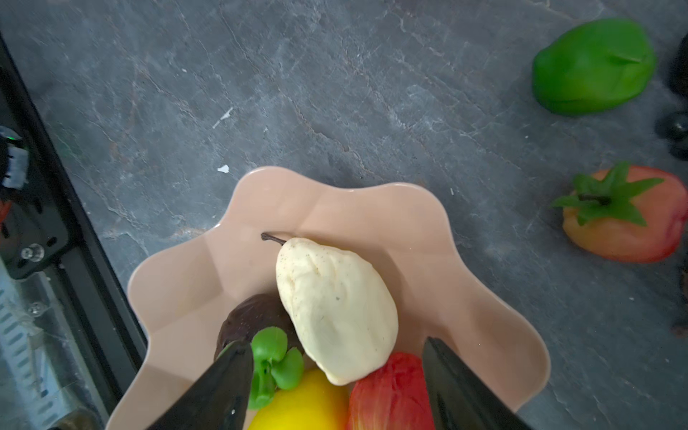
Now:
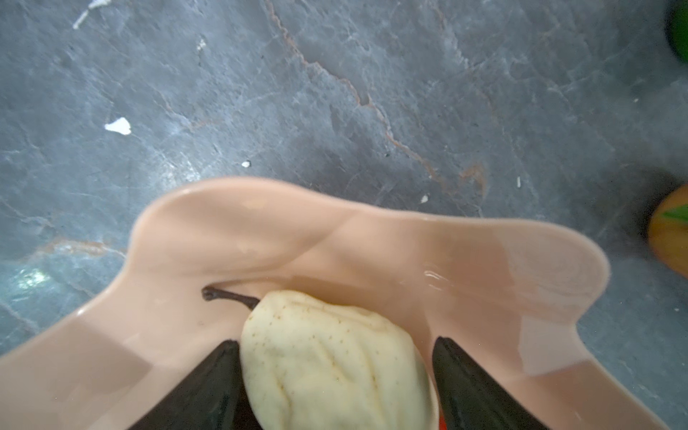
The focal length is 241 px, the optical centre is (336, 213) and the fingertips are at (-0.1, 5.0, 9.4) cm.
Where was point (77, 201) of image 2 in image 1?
[198, 206]
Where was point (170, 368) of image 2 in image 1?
[231, 296]
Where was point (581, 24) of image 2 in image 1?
[473, 99]
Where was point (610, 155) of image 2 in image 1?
[518, 172]
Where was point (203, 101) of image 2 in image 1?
[264, 155]
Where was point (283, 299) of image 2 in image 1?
[298, 240]
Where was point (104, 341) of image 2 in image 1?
[208, 258]
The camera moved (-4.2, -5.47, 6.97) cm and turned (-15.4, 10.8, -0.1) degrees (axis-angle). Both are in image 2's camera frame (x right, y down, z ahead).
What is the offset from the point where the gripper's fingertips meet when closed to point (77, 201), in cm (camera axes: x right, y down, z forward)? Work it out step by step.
Same point in image 1: (198, 206)
Lens distortion: small
Without the rotation = (198, 206) rotated by (15.4, -10.8, 0.1) degrees = (120, 132)
Disparity in y = 132 − 201 = -69 px
Pixels from centre = 132 − 213 = -81 px
Depth = (focal length × move down − pixels from centre × move ahead) / disparity = (241 × (-5.47) − (-81) × 6.97) / (-69) = (-1318.27 − (-564.57)) / (-69) = -753.7 / (-69) = 10.9 cm
Right of the camera = (x − centre x) × depth / focal length = (77 − 336) × 10.9 / 241 = -11.7 cm
Down from the camera = (y − centre y) × depth / focal length = (201 − 213) × 10.9 / 241 = -0.5 cm
From the fingertips = (right, down, depth) − fingertips = (-11.7, -0.5, 10.9) − (-0.1, 5.0, 9.4) = (-11.6, -5.5, 1.5) cm
If I closed now, would that point be between the fingertips? no
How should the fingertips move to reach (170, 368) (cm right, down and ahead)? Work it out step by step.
Same point in image 1: (231, 296)
Lens distortion: small
Without the rotation = (231, 296) rotated by (15.4, -10.8, 0.1) degrees = (179, 233)
Disparity in y = 233 − 368 = -135 px
Pixels from centre = 233 − 213 = 20 px
Depth = (focal length × move down − pixels from centre × move ahead) / disparity = (241 × (-5.47) − 20 × 6.97) / (-135) = (-1318.27 − 139.4) / (-135) = -1457.67 / (-135) = 10.8 cm
Right of the camera ≈ -7.5 cm
Down from the camera ≈ 6.6 cm
From the fingertips = (right, down, depth) − fingertips = (-7.5, 6.6, 10.8) − (-0.1, 5.0, 9.4) = (-7.4, 1.6, 1.4) cm
If I closed now, would that point be between the fingertips? no
